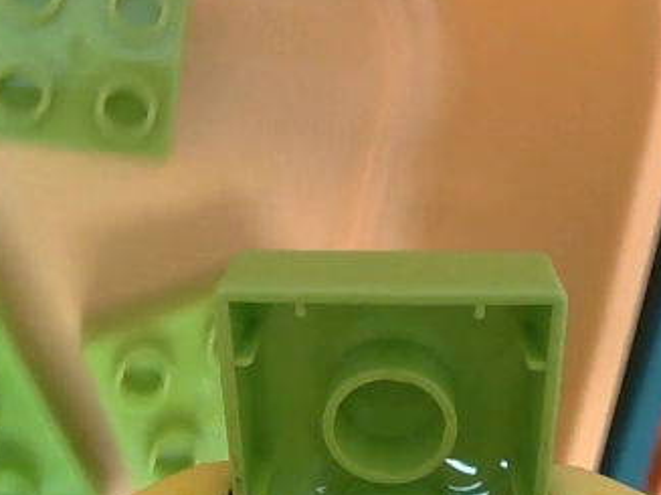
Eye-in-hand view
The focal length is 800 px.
(1) which one is more distant the surface at column 43, row 271 or the light orange container located at column 653, row 35
Solution: surface at column 43, row 271
(2) Relative to the camera, is the surface at column 168, row 164 nearer than the lime green lego located at column 391, row 421? Return a boolean.
Solution: False
(3) Quick check: how far is the light orange container located at column 653, row 35 from the lime green lego located at column 391, row 421, in metres?
Solution: 0.068
(4) closer one? the surface at column 376, row 229 / the surface at column 227, row 401
Solution: surface at column 227, row 401
(5) So how far is the surface at column 168, row 164 from the surface at column 227, row 401, in metres?
Solution: 0.086
(6) Determine whether the surface at column 41, row 194 is located at a distance greater than 0.1 m from the camera. Return a boolean.
Solution: True
